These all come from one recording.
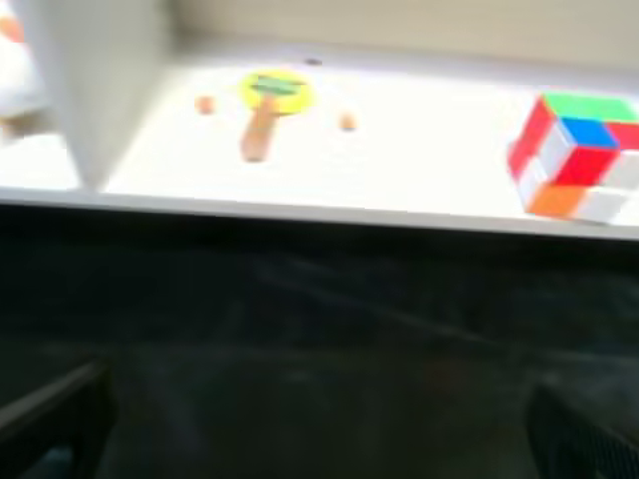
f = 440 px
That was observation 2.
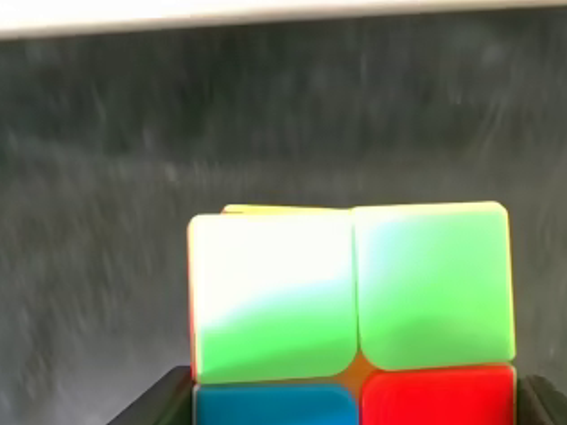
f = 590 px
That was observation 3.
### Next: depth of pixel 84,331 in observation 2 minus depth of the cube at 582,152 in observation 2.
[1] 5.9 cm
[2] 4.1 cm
1

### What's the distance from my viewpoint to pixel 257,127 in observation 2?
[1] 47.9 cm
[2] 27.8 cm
2

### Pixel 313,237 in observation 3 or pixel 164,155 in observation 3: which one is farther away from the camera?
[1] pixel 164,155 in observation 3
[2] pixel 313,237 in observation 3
1

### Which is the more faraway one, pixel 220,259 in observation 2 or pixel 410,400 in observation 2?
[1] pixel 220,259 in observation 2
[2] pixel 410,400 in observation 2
1

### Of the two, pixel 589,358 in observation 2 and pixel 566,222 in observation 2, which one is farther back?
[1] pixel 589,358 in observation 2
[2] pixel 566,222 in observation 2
1

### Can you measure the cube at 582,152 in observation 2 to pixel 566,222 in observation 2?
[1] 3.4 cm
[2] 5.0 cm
2

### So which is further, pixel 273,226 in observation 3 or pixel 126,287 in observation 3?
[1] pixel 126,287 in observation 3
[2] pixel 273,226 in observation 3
1

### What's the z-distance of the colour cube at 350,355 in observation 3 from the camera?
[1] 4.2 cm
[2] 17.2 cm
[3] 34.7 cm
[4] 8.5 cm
4

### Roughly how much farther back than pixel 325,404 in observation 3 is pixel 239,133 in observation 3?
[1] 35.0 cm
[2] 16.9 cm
2

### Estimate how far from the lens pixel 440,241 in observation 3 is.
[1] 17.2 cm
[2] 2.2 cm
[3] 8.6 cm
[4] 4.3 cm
3

